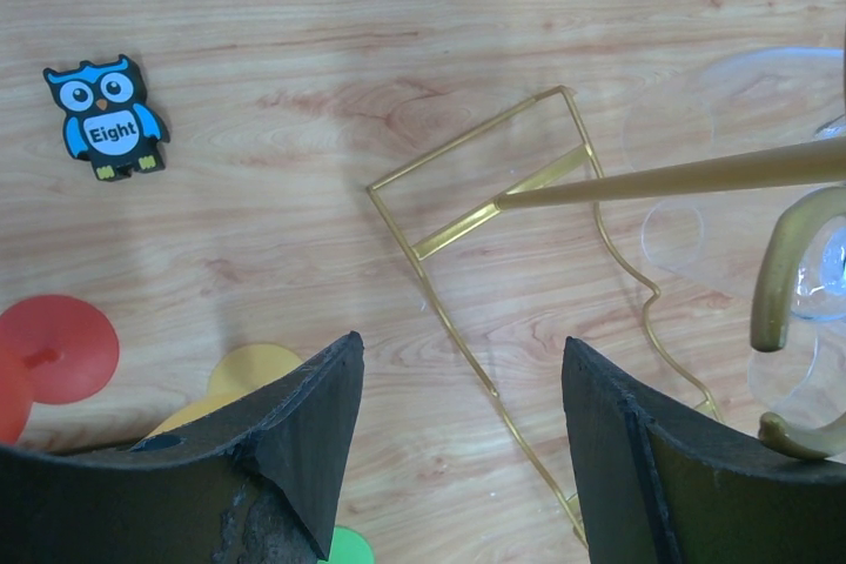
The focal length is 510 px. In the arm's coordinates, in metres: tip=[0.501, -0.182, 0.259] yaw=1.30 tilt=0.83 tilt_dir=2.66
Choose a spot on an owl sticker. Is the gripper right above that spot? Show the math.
Owl sticker: at (114, 129)
Where the gripper would land: (389, 281)
Error right in the image ≈ -0.173 m
Error up in the image ≈ 0.097 m
Image right, in the arm's axes = (cos(yaw), sin(yaw)) = (cos(1.30), sin(1.30)) = (0.267, 0.964)
Image up, in the arm's axes = (-sin(yaw), cos(yaw)) = (-0.964, 0.267)
Move = error right × image right + error up × image up = -0.173 × (0.267, 0.964) + 0.097 × (-0.964, 0.267) = (-0.140, -0.141) m
New position = tip + move = (0.501, -0.182) + (-0.140, -0.141) = (0.361, -0.323) m
Length of the move = √((-0.140)² + (-0.141)²) = 0.199 m
Lined up (within 0.02 m)? 0.199 ≥ 0.02, so no
